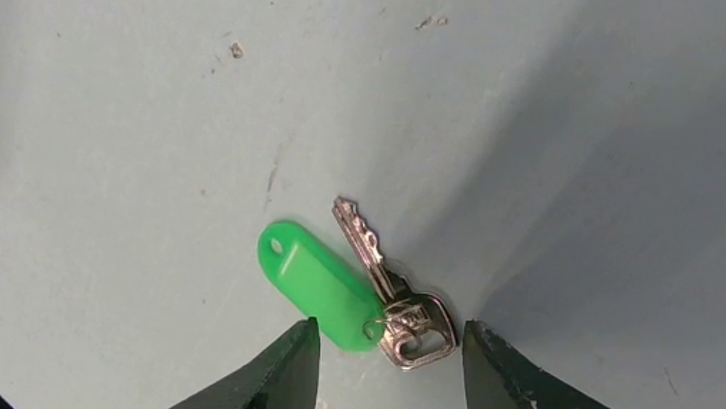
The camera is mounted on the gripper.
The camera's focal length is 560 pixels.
Which way would a fan aimed from the green-tagged key at (301, 267) at the silver key at (419, 319) push the air, right or left as seen by the camera?
right
A guess about which side of the silver key at (419, 319) the green-tagged key at (301, 267) is on turned out correct. Which side was guessed, left or right?
left
